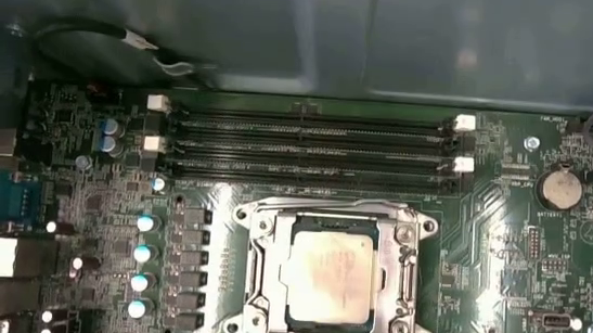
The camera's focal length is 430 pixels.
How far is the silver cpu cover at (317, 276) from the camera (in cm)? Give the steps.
True size ≈ 8.3 cm
Edges: (246, 274), (416, 280)
Size in the image = √((416 - 246)² + (280 - 274)²) = 170 px
Depth = focal length × true size / size in the image = 430 × 8.3 / 170 = 21.0 cm
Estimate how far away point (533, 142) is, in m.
0.22
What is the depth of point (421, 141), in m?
0.22
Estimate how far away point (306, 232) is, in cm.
20.8
